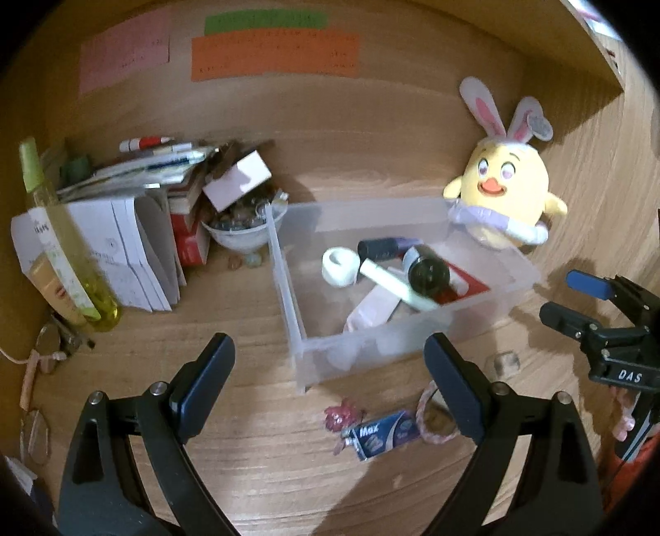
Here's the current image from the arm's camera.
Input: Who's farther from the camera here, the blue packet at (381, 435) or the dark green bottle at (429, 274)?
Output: The more distant is the dark green bottle.
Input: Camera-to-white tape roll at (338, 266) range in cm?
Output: I'd say 25.5 cm.
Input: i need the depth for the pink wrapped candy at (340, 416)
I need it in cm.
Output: Its depth is about 16.7 cm.
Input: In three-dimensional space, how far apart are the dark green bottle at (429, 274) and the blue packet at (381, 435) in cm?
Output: The distance is about 14.6 cm.
